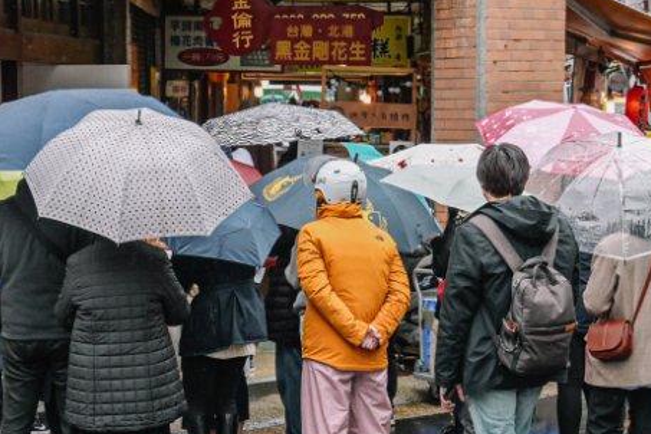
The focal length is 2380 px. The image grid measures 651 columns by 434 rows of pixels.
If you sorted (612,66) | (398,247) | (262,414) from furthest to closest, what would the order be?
1. (612,66)
2. (262,414)
3. (398,247)

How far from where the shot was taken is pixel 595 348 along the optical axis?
12206mm

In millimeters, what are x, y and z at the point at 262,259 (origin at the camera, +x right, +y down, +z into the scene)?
(-350, 234, 13146)

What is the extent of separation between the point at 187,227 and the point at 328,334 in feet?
5.40

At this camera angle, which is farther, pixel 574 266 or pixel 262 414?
pixel 262 414

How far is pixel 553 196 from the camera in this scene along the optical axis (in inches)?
500

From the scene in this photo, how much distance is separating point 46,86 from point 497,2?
4.47 metres

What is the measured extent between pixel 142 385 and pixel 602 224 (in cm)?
236

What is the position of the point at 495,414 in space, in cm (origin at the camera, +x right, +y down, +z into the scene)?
(80, 93, 1115)

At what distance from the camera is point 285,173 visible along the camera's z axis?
1522 cm

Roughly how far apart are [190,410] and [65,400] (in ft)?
4.86

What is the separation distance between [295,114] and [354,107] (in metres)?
11.1

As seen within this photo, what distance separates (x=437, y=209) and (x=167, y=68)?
9420 millimetres

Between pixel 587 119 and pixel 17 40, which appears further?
pixel 17 40

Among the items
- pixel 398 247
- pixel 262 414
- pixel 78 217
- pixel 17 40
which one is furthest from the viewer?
pixel 17 40

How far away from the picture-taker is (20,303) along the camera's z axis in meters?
12.7

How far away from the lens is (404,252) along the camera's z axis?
1485cm

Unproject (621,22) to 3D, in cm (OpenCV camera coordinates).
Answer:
(324, -213, 2608)

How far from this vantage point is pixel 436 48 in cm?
2167

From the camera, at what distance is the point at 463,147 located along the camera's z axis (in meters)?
16.0

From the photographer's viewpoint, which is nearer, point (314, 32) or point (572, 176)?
point (572, 176)

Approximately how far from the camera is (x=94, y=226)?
35.6ft

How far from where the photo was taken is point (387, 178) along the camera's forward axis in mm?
15037
